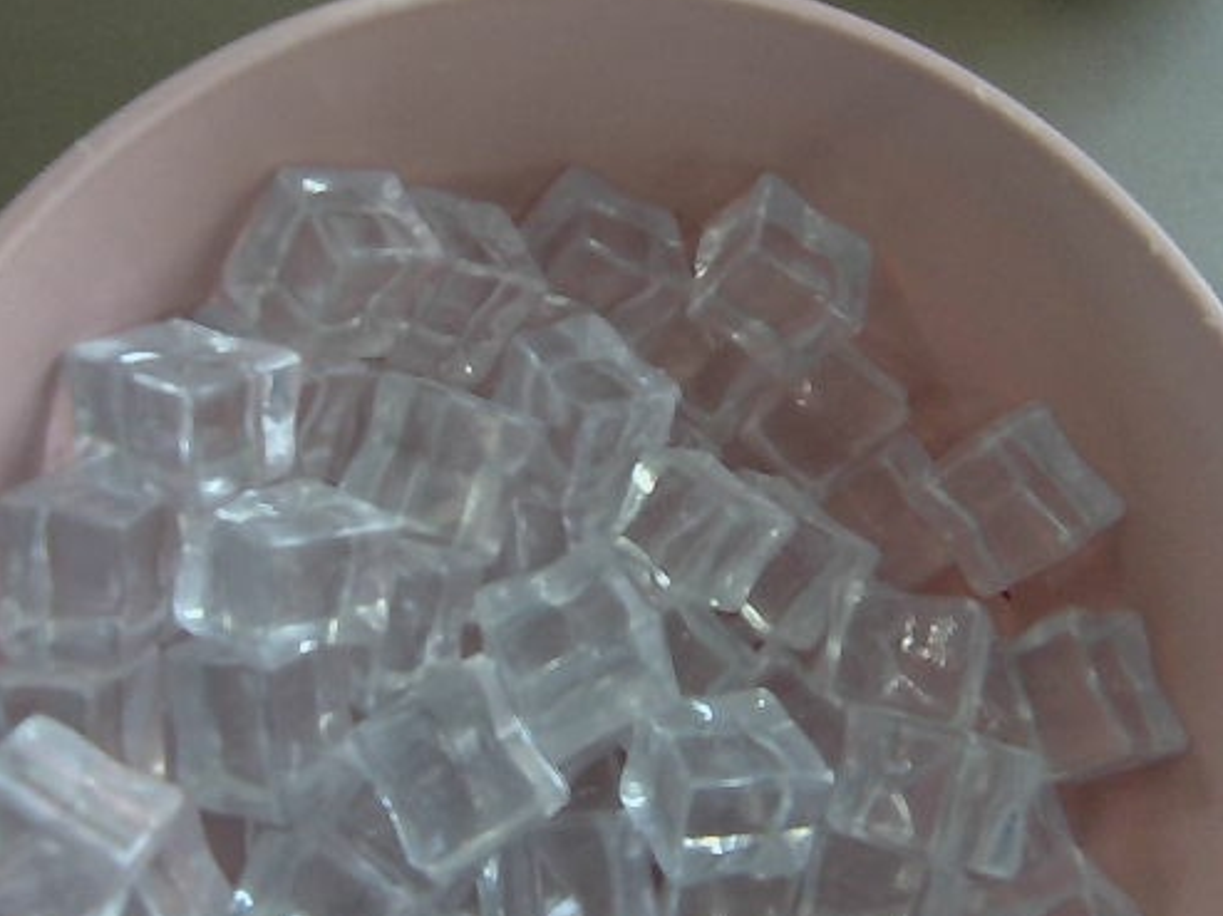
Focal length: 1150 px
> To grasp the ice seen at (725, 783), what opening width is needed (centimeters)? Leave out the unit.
3.2
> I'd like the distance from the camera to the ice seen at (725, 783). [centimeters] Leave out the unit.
17.1
